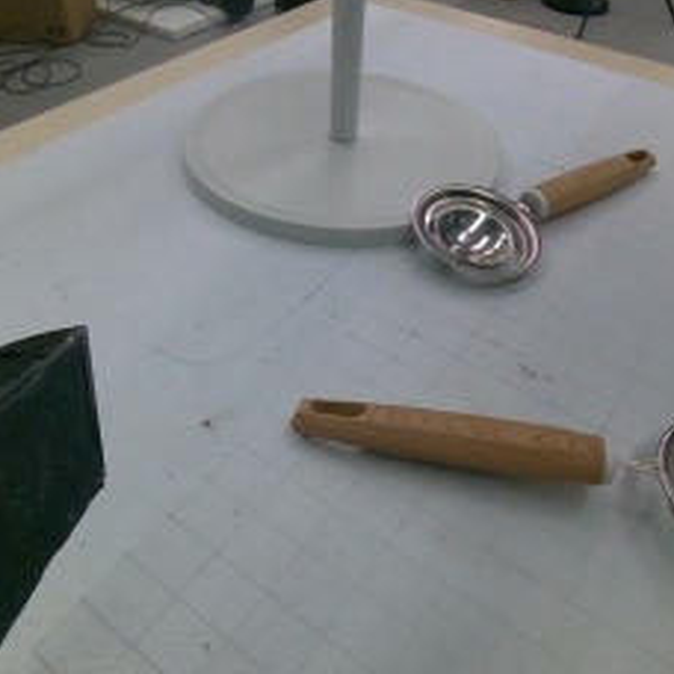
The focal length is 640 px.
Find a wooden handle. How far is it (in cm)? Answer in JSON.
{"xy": [495, 444], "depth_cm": 23.9}
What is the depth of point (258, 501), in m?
0.24
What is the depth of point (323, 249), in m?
0.35
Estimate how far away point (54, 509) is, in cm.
7.7
